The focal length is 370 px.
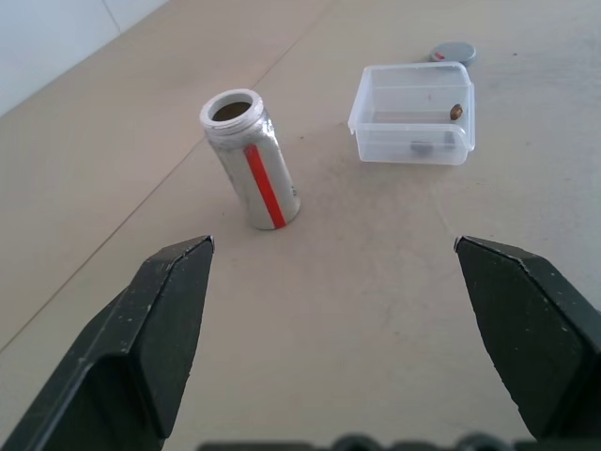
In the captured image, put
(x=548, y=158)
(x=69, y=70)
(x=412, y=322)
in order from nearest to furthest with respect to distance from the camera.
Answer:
(x=412, y=322), (x=548, y=158), (x=69, y=70)

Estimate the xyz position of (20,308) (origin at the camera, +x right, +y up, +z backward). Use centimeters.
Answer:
(-23.9, -7.0, -31.0)

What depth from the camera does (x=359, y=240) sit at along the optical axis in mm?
286

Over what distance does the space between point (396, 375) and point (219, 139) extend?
0.605ft

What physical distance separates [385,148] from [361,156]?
0.02m

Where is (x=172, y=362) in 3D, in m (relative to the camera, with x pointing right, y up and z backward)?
(-0.025, -0.027, -0.072)

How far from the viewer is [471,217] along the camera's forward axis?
27.8 centimetres

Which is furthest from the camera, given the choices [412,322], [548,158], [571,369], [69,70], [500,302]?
[69,70]

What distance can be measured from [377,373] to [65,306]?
0.26 m

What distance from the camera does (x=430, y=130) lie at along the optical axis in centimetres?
29.8

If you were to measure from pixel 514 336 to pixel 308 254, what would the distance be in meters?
0.21

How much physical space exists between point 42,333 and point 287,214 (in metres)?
0.22

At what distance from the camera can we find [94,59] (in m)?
0.64

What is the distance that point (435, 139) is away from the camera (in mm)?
307

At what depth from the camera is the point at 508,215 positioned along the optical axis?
27.2 centimetres

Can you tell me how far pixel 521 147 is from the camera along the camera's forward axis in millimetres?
313

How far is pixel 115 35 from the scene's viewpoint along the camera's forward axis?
69.5 cm

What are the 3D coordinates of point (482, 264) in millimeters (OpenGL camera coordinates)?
(44, -9, -89)

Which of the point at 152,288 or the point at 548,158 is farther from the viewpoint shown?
the point at 548,158

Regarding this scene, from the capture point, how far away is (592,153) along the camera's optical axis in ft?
0.96

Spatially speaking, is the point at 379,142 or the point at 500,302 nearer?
the point at 500,302

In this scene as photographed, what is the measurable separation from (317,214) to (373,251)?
0.195 feet

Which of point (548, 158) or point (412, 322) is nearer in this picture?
point (412, 322)
